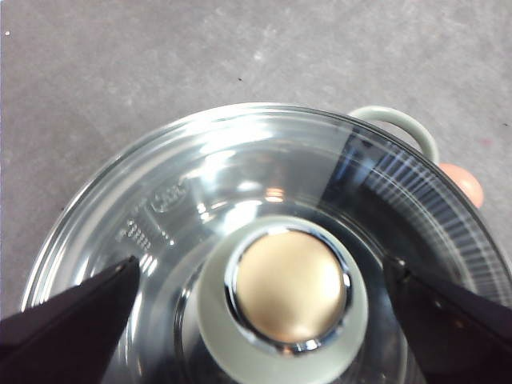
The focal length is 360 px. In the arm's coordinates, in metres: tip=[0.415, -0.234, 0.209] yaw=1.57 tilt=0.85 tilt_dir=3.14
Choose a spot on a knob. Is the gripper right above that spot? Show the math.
Knob: pixel (289, 295)
Where the gripper would land: (261, 266)
Offset right in the picture ≈ 0.010 m
Offset up in the picture ≈ -0.010 m
Picture right, in the arm's axes = (cos(yaw), sin(yaw)) = (cos(1.57), sin(1.57)) = (0.001, 1.000)
Picture up, in the arm's axes = (-sin(yaw), cos(yaw)) = (-1.000, 0.001)
Move = offset right × picture right + offset up × picture up = 0.010 × (0.001, 1.000) + (-0.010) × (-1.000, 0.001) = (0.010, 0.010) m
New position = tip + move = (0.415, -0.234) + (0.010, 0.010) = (0.425, -0.224) m
Length of the move = √(0.010² + 0.010²) = 0.014 m
Lined up (within 0.02 m)? 0.014 < 0.02, so yes
